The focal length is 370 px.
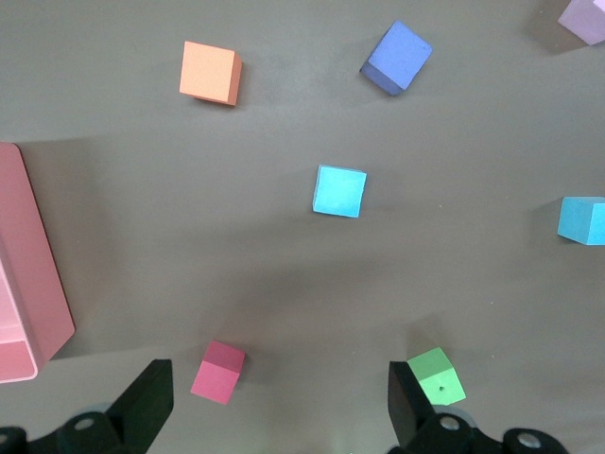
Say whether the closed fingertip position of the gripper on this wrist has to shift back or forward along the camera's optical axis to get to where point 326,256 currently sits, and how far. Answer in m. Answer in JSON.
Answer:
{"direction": "forward", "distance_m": 0.400}

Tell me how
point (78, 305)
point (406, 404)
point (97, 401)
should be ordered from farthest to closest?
point (97, 401) > point (78, 305) > point (406, 404)

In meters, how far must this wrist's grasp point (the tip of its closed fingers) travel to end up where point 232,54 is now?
0.391

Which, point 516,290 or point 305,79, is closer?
point 305,79

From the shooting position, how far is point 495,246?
1.861ft

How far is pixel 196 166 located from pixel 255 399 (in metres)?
0.397

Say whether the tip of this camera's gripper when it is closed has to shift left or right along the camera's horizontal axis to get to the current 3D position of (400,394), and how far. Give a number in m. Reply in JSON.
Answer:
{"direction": "right", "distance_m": 0.045}

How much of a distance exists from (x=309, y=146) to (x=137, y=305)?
364 millimetres

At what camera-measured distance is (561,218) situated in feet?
1.822

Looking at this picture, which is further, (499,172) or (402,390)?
(499,172)

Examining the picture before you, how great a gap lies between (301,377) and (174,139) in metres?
0.426

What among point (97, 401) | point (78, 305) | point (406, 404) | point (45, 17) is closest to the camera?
point (406, 404)

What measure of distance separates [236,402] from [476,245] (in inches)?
18.55

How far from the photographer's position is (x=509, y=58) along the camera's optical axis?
504 mm

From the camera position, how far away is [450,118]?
52.1 cm

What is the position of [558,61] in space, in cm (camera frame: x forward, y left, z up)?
(50.7, -35.3, 23.6)

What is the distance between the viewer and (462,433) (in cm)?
9.9

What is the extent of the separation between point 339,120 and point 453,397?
452 millimetres

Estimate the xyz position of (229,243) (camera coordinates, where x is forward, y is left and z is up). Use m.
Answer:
(0.555, 0.115, -0.019)

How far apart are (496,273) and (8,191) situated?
27.89 inches

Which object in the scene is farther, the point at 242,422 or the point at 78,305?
the point at 242,422

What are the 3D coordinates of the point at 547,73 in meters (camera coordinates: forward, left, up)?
(0.510, -0.340, 0.222)

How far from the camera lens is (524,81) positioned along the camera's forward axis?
51.1 cm

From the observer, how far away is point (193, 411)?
623 mm

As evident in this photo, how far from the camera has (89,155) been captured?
51.9cm

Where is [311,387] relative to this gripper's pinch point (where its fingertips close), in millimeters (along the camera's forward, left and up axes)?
(453, -20, -202)

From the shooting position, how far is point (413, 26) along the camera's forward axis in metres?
0.491
